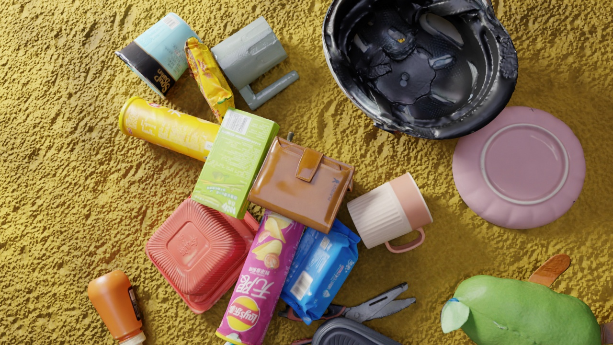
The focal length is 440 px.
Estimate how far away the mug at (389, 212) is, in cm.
67.4
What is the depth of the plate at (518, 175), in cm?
66.3
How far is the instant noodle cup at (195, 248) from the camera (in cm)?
71.7
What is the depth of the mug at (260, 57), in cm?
74.6
